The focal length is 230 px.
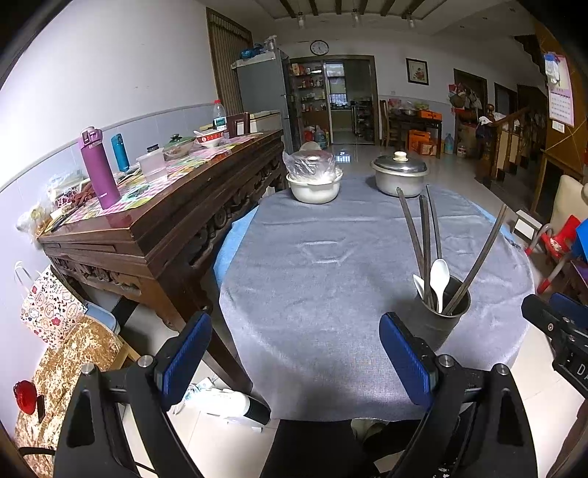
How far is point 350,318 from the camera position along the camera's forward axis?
353mm

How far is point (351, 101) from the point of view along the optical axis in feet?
13.243

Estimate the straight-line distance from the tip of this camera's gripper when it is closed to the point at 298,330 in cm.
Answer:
23.6

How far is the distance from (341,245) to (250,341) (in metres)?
0.296

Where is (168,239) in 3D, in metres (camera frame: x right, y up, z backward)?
(-0.238, 0.024, -0.383)

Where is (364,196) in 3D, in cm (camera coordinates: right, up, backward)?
(24.0, 18.7, -71.7)

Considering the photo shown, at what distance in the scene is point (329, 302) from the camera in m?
0.386

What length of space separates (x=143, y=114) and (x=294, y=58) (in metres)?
3.859

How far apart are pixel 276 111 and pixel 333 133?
9.483 feet

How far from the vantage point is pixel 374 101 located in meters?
3.677

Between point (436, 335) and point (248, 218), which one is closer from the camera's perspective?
point (436, 335)

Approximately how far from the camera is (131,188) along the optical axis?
1.672 feet

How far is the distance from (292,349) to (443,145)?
516.5 centimetres

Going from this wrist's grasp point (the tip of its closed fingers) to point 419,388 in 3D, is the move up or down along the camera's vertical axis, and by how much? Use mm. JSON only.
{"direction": "down", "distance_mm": 17}

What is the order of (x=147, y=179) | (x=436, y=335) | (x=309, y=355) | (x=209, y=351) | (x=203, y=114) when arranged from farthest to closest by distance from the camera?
(x=203, y=114) > (x=209, y=351) > (x=147, y=179) > (x=309, y=355) > (x=436, y=335)

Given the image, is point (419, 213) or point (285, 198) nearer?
point (419, 213)

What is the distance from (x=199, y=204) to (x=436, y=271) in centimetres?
48.3

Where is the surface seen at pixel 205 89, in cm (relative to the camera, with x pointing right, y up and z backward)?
(-94.3, 174.6, -182.0)

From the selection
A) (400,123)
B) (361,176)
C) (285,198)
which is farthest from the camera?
(400,123)

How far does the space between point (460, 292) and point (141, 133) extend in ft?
6.027

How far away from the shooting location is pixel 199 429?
616 millimetres

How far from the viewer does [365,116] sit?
4.190 metres

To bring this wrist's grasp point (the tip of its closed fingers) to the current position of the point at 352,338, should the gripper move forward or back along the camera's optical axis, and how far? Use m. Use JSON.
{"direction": "forward", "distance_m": 0.191}

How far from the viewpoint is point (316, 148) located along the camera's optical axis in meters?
2.613

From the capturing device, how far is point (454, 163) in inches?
120.05

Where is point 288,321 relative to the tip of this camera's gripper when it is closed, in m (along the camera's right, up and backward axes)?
(-0.008, -0.080, -0.233)

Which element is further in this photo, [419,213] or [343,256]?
[419,213]
